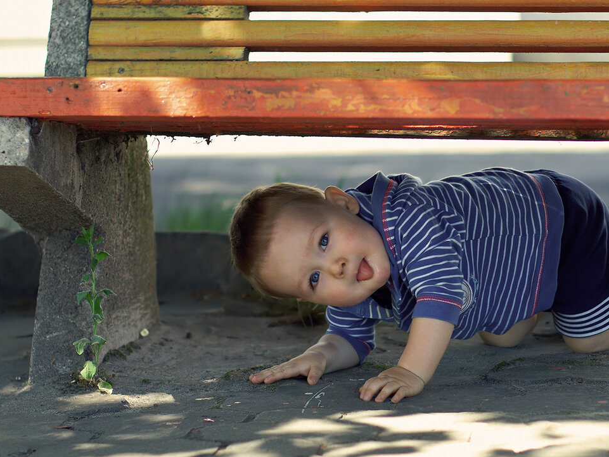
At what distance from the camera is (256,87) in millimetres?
1600

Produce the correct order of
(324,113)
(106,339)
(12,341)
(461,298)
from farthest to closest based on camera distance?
(12,341), (106,339), (461,298), (324,113)

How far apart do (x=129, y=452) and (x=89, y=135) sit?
1.11 m

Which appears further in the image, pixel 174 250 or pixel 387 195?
pixel 174 250

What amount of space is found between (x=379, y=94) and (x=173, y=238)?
2320 millimetres

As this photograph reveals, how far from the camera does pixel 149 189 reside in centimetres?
285

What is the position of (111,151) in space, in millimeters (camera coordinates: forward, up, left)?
(2388, 270, 681)

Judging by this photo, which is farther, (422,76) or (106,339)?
(106,339)

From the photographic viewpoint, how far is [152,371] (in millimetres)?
2315

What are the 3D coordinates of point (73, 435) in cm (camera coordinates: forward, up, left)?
(163, -50, 55)

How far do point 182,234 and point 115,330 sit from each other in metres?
1.31

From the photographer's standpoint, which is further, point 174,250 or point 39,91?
point 174,250

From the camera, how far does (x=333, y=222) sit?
1.95 meters

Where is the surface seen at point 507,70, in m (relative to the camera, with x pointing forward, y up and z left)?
(1.79, 0.42, -0.54)

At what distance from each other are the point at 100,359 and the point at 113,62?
3.18 feet

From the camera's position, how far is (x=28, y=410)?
190 centimetres

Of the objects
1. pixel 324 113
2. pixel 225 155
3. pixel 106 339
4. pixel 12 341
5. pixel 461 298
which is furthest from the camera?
pixel 225 155

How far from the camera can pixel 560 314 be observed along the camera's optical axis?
2359 mm

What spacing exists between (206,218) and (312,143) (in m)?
2.90

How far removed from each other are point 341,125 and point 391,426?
932 millimetres

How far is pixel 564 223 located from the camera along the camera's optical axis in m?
2.29

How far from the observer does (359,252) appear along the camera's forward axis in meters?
1.95

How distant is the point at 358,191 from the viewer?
226cm
